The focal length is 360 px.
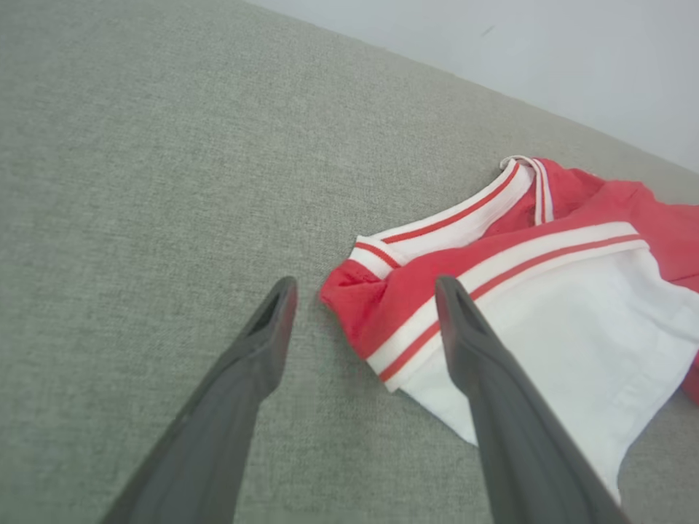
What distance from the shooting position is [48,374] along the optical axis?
0.368ft

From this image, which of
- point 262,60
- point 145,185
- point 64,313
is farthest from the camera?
point 262,60

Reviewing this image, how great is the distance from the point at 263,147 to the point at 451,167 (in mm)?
119

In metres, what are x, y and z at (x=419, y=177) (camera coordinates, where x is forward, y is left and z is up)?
(0.214, -0.043, 0.051)

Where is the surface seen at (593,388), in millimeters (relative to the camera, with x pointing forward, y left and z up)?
(159, -118, -61)

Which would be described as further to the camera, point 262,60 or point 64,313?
point 262,60

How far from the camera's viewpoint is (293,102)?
0.714 feet

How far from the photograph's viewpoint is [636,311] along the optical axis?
0.544 feet

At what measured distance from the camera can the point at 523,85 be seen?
1.744 ft

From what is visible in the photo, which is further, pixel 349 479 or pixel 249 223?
pixel 249 223

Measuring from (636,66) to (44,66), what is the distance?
0.692 meters

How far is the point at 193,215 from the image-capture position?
0.510ft

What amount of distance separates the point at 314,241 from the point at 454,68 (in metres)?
0.476

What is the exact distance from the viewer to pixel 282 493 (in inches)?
4.54

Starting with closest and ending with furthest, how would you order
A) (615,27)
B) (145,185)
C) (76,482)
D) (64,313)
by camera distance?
(76,482)
(64,313)
(145,185)
(615,27)

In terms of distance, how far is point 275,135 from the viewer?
0.646 feet

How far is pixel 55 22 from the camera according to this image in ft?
0.659

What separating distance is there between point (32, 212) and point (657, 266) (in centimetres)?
28.8

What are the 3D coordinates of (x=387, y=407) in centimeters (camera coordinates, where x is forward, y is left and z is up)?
(13.8, -1.6, -5.9)

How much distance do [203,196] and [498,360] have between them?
142 mm

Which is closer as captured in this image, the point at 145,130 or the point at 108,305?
the point at 108,305

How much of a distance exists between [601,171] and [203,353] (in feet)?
1.171

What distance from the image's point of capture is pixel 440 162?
23.0 centimetres
